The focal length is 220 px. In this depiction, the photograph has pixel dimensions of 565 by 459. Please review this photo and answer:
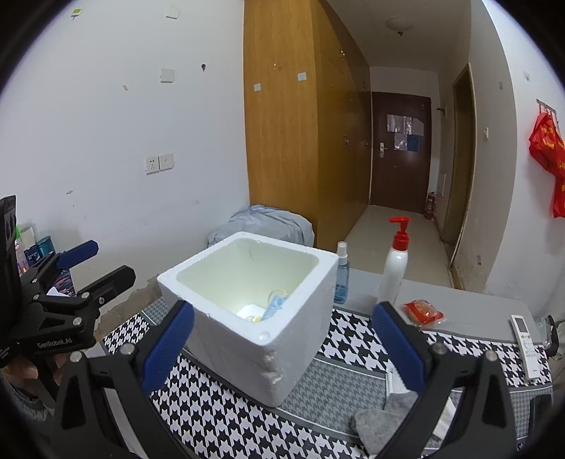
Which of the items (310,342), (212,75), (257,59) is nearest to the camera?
(310,342)

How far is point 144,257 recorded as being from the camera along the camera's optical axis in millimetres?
1017

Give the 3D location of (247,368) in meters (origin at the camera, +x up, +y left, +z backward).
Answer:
(-0.134, 0.037, -0.195)

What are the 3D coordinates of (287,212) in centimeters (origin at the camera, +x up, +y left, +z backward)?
(20.1, -3.7, -155.2)

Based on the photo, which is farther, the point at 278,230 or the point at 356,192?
the point at 356,192

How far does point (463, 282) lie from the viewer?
1.280m

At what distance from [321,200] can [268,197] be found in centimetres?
40.9

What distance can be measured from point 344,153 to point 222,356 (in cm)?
195.6

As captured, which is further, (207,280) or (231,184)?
(231,184)

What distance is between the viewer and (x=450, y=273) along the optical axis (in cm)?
162.4

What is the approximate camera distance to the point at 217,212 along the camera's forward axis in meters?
1.451

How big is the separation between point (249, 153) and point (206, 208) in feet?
1.832

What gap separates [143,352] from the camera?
6.1cm

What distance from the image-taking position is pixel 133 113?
2.459 feet

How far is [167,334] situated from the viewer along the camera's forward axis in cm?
7.6

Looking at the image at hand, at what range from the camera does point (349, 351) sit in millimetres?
312

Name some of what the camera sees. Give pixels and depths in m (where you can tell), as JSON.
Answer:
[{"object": "counter", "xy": [459, 304], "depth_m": 0.358}, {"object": "white foam box", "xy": [254, 339], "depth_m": 0.163}, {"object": "grey sock", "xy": [385, 420]}]

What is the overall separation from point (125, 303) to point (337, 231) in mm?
1828
